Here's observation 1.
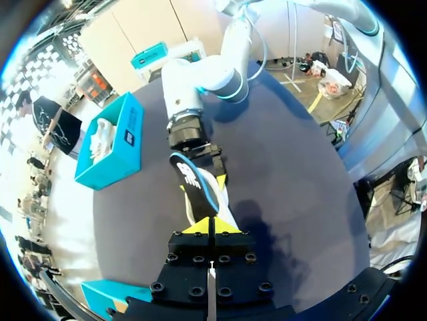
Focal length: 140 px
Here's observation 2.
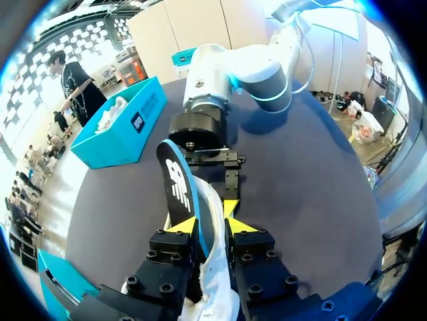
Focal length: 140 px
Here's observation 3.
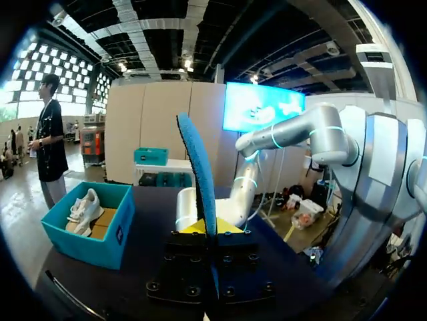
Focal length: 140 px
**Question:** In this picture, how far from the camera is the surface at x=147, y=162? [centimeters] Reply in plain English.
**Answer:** Roughly 151.9 cm.

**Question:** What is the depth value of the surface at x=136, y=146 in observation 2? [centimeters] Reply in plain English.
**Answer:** Depth: 37.6 cm.

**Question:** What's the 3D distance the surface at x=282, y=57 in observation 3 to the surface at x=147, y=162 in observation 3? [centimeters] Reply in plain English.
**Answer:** The distance is about 637.3 cm.

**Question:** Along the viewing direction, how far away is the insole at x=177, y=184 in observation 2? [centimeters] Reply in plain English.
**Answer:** About 14.2 cm from the camera.

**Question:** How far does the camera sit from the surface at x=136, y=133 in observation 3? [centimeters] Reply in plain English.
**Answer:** About 193.5 cm from the camera.

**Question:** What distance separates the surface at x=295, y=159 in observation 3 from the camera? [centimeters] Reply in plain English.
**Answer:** Approximately 250.1 cm.

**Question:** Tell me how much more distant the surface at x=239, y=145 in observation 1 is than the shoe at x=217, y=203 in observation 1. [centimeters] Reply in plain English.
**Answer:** 13.5 cm, approximately.

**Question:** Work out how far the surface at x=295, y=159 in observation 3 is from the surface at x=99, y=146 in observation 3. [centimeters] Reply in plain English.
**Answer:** They're about 462.4 cm apart.

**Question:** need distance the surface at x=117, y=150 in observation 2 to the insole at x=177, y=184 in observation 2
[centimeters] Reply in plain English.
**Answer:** That's roughly 31.1 cm.

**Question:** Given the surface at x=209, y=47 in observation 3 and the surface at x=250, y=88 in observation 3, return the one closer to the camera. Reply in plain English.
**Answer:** The surface at x=250, y=88 in observation 3, it seems.

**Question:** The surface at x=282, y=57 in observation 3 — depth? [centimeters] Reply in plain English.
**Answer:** I'd estimate 412.9 cm.

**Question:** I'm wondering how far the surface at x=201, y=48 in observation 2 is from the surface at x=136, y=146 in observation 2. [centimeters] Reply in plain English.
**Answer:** I get 32.2 cm.

